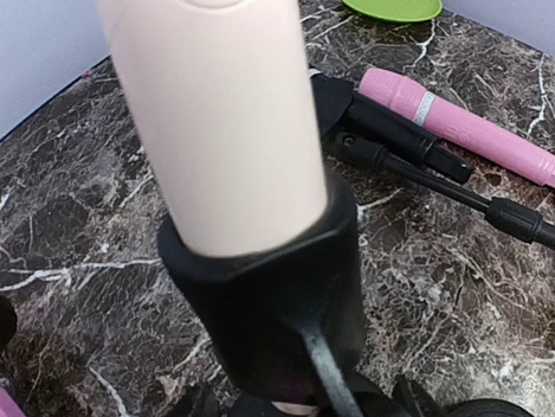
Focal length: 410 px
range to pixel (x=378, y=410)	7.1 cm.
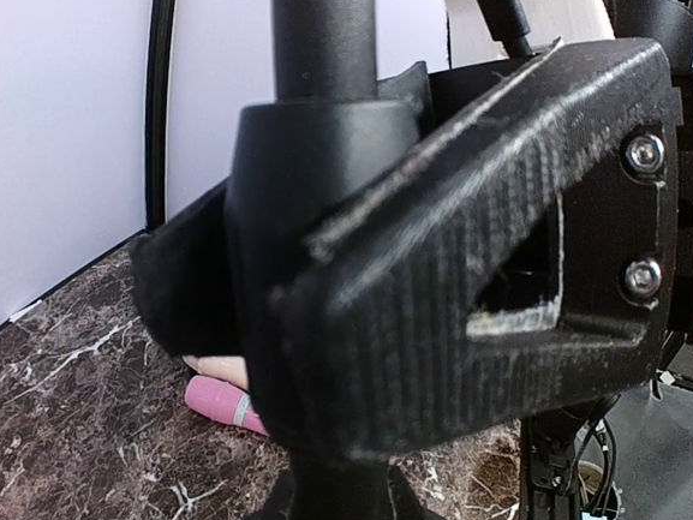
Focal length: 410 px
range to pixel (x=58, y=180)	51.7 cm.
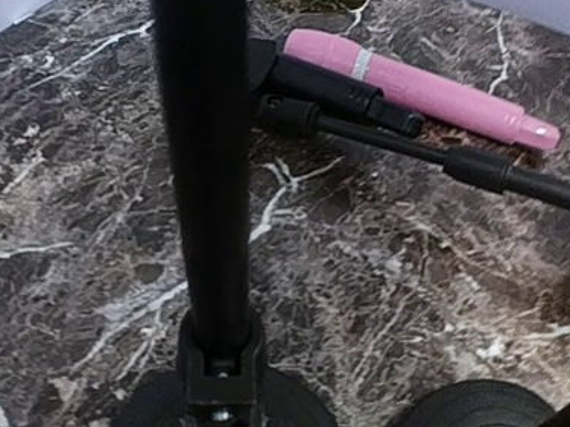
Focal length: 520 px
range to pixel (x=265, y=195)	34.5 cm.
